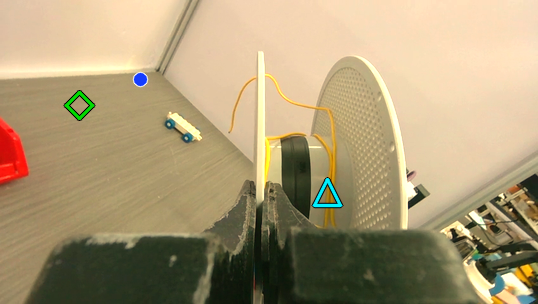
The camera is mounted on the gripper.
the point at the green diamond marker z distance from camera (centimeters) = 66
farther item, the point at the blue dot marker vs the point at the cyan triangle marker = point at the blue dot marker
